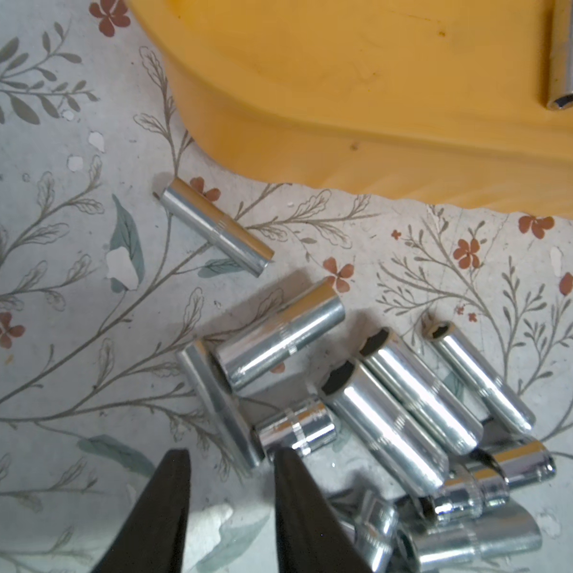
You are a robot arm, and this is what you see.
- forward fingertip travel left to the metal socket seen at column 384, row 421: 16mm
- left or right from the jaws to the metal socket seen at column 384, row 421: right
